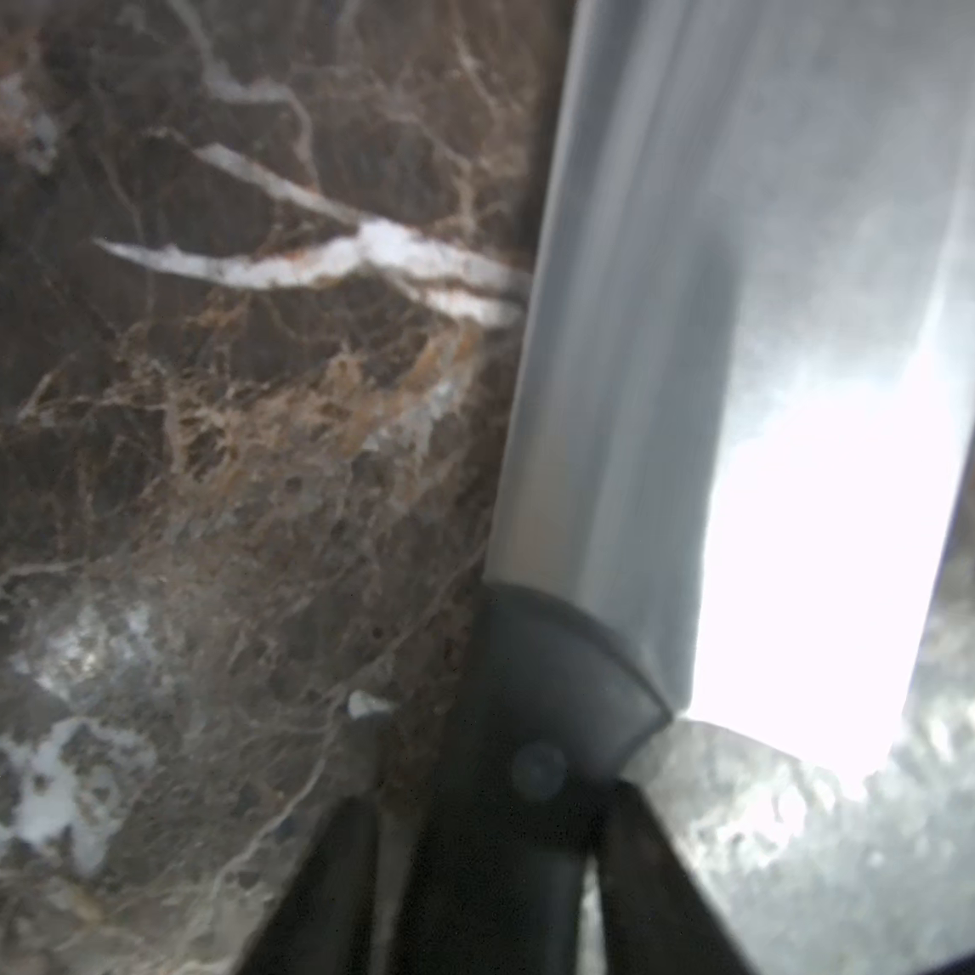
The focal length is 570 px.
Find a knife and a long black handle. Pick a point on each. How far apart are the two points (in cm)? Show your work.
Knife: at (794, 146), depth ~ 8.1 cm
Long black handle: at (556, 710), depth ~ 8.5 cm
Gap across the image ~ 8.3 cm
Depth gap = 8.5 - 8.1 = 0.4 cm
Total distance = sqrt(gap across the image**2 + depth gap**2) = sqrt(8.3**2 + 0.4**2) = 8.3 cm
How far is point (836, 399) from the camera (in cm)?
8.2
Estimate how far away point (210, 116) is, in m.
0.094
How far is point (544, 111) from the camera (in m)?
0.088
